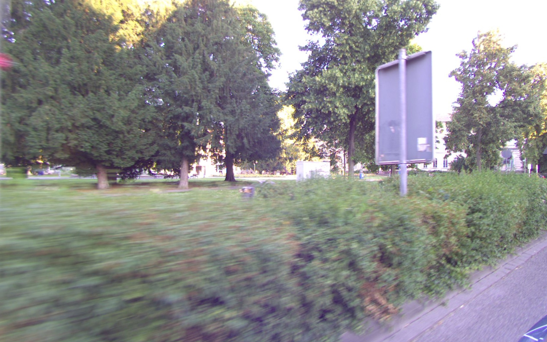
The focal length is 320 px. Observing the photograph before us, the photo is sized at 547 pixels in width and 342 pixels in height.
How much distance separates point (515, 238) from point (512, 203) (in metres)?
1.72

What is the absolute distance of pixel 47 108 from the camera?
44.5 feet

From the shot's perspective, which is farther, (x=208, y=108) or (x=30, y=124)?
(x=208, y=108)

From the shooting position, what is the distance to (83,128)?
1498cm

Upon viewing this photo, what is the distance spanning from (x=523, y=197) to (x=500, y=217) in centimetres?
178

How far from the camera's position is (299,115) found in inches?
778

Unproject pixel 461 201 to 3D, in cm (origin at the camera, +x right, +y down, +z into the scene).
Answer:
(294, 46, 504)

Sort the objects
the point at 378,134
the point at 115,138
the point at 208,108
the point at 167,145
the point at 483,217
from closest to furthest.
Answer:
the point at 483,217, the point at 378,134, the point at 115,138, the point at 208,108, the point at 167,145

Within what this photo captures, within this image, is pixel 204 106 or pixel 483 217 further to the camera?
pixel 204 106

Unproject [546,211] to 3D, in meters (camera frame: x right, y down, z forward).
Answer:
(6.74, 0.95, 7.94)

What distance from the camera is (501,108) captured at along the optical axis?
3025cm

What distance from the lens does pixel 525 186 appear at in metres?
7.09

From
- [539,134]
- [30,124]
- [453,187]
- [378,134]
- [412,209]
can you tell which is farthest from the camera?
[539,134]

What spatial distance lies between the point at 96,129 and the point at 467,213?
15.6 meters

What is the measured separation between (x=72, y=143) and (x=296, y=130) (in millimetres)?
11813

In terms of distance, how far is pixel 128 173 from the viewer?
109ft

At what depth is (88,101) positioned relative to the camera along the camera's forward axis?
15332 mm

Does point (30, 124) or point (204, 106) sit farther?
point (204, 106)

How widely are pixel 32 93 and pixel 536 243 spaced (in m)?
17.7

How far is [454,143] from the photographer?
108ft

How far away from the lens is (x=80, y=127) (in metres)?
14.8

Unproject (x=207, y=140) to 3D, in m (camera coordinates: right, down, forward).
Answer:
(-3.88, -1.72, 18.92)

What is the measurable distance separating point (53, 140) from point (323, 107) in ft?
40.2
